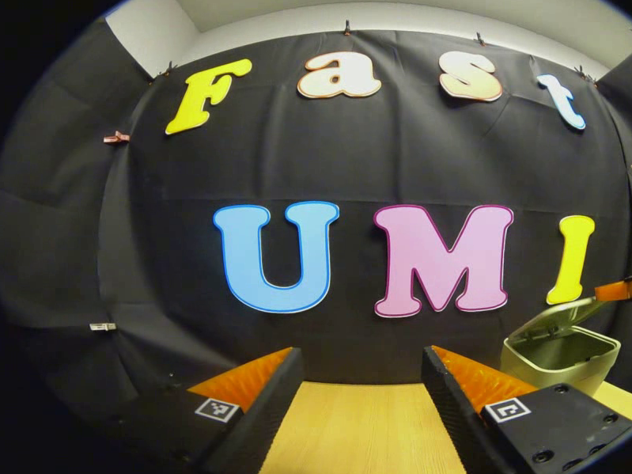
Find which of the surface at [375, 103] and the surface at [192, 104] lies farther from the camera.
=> It would be the surface at [192, 104].
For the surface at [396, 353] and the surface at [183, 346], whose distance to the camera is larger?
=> The surface at [183, 346], I'd say.
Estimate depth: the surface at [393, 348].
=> About 0.599 m from the camera.
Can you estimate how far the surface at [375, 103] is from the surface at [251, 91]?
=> The distance is about 0.394 m.
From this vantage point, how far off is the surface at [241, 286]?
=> 0.670 m from the camera.
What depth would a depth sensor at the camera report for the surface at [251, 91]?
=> Its depth is about 0.666 m.
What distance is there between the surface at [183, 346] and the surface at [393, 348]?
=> My estimate is 0.703 m.
